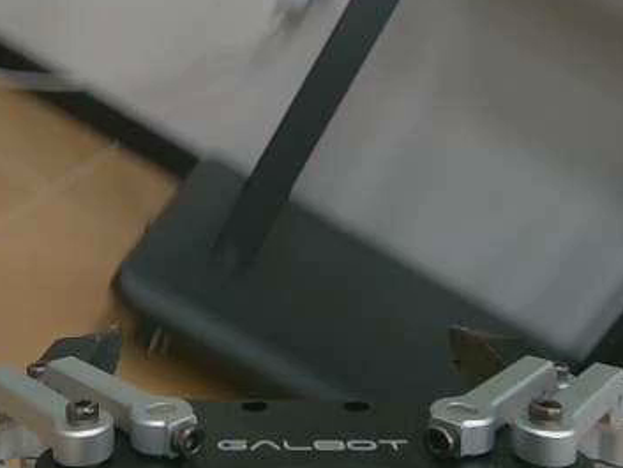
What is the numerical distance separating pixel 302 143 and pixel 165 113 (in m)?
0.41

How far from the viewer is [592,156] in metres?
0.97

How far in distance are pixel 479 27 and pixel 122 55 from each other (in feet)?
1.67

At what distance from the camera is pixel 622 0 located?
0.89m

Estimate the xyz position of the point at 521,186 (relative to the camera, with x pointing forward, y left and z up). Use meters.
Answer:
(0.996, -0.295, 0.069)

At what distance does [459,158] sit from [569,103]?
6.31 inches

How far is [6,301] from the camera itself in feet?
1.82

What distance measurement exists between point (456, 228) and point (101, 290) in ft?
1.86

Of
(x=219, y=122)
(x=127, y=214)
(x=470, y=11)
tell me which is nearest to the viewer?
(x=127, y=214)

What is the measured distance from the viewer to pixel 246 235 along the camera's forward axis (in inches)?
27.01

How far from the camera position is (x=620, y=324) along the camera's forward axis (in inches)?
37.33

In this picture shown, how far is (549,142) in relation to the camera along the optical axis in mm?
969

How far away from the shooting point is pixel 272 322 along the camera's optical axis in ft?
2.08

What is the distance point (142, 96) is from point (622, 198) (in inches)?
27.63

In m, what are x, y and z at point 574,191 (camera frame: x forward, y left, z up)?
(0.991, -0.366, 0.061)

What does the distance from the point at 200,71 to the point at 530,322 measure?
1.999ft

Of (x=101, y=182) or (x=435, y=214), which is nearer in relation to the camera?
(x=101, y=182)

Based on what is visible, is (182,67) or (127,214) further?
(182,67)

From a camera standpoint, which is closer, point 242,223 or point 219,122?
point 242,223

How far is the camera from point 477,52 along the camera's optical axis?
934mm

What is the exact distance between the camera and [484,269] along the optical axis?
1.04m

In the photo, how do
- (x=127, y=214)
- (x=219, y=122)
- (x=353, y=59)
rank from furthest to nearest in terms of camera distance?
(x=219, y=122)
(x=127, y=214)
(x=353, y=59)

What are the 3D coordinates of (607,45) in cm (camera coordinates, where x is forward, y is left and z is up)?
(91.2, -38.6, 24.8)
